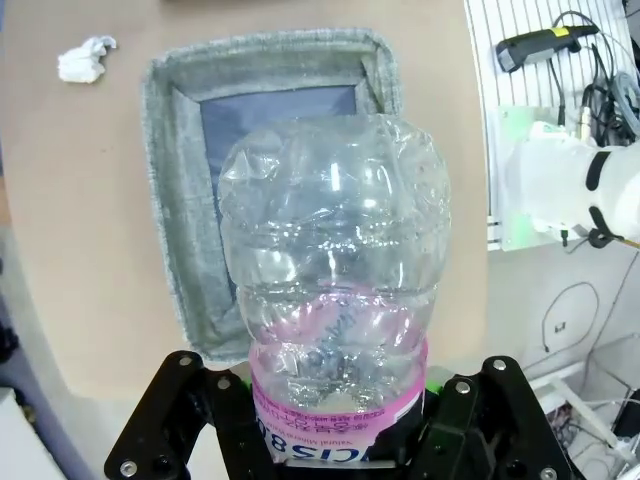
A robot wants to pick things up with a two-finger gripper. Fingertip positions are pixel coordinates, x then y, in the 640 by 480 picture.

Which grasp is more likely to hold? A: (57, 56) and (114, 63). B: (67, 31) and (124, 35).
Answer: A

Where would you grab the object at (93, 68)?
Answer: [[79, 96], [94, 26]]

